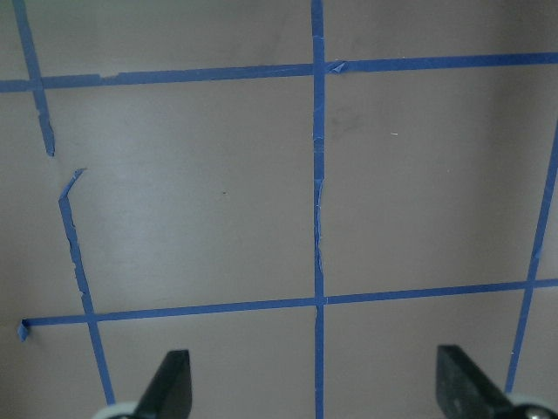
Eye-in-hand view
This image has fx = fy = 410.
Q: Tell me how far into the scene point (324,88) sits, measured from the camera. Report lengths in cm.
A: I'd estimate 36 cm.
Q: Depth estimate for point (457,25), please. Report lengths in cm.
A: Estimated at 35 cm.
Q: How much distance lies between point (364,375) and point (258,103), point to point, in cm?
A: Around 34 cm, point to point.
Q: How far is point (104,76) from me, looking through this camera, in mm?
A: Estimated at 345 mm.
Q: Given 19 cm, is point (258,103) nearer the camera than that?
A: No
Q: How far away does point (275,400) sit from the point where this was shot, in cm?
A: Close to 48 cm.
